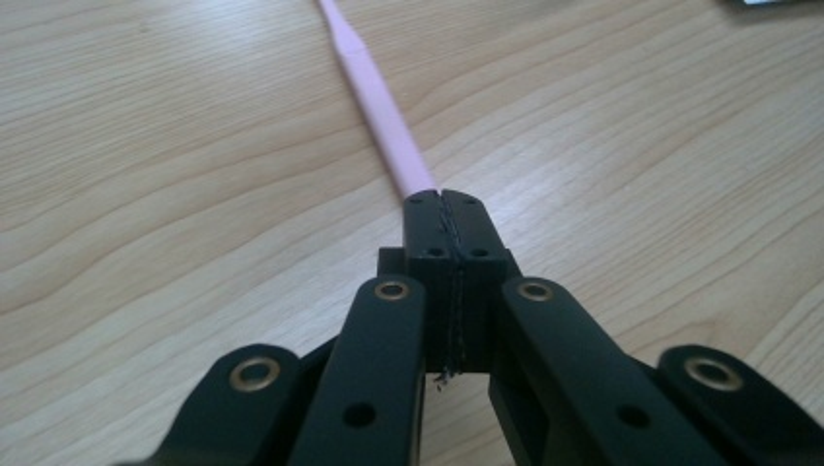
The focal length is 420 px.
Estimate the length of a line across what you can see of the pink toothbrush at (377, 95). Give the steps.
Actual span ≈ 1.3 cm
Endpoints: (360, 104), (388, 90)
Span in the image = √((388 − 360)² + (104 − 90)²) = 31 px
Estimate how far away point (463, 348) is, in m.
0.085
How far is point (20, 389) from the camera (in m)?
0.114
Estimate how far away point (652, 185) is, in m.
0.164
